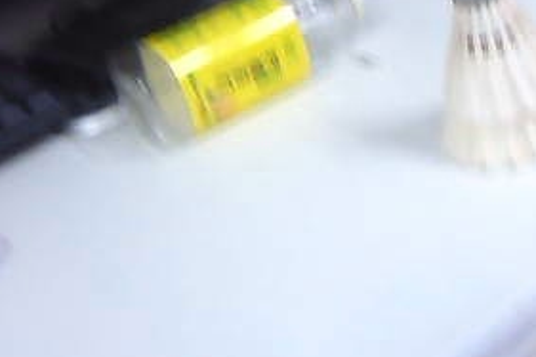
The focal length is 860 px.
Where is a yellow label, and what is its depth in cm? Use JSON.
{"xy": [239, 52], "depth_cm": 50.4}
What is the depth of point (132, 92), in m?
0.512
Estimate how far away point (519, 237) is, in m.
0.387
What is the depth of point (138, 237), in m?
0.442
